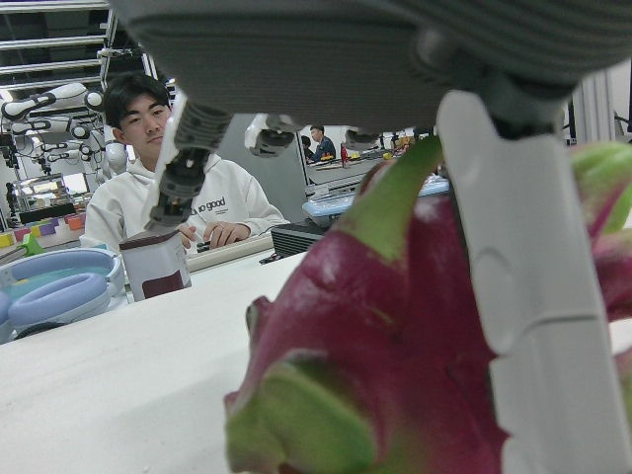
Prompt: How much distance separates the camera from the seated person seen at <229, 189>? I need it in meters. No need to be exact.
Response: About 1.44 m.

Prompt: Locate any fruit and estimate the distance from the camera (meters).
Response: <395, 337>, 0.10 m

